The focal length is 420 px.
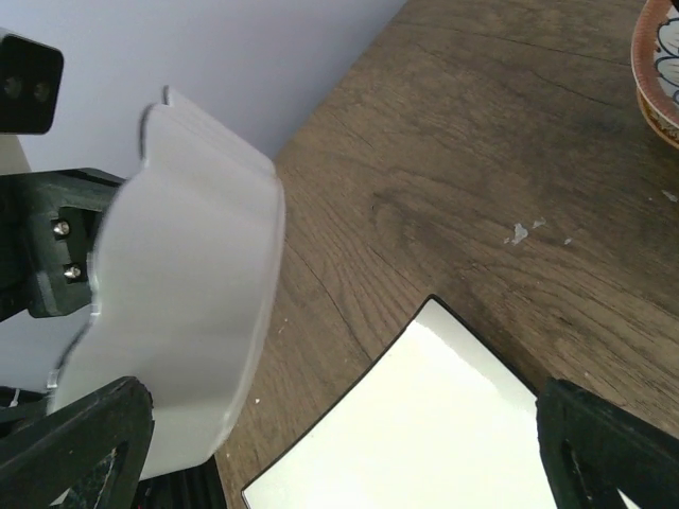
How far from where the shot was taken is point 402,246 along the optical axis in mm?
355

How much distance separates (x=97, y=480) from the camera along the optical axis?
0.262ft

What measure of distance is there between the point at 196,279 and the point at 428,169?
1.008 feet

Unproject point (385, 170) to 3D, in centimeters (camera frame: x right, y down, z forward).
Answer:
(4.8, -8.3, 40.9)

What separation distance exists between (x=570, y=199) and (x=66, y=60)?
529mm

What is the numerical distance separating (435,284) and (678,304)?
146 millimetres

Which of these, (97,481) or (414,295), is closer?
(97,481)

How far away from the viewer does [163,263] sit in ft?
0.326

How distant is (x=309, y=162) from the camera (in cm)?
49.9

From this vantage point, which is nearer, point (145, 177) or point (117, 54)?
point (145, 177)

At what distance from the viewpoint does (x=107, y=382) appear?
9.5 cm

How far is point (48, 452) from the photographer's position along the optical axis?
6.3 cm

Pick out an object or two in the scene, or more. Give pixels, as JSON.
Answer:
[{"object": "bowl", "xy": [665, 72]}]

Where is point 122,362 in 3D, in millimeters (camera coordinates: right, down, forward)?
(-50, 25, 96)

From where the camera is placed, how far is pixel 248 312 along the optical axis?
11.2 cm

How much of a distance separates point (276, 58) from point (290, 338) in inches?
15.14

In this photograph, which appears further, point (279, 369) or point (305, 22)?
point (305, 22)

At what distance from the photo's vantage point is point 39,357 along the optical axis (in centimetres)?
64.3
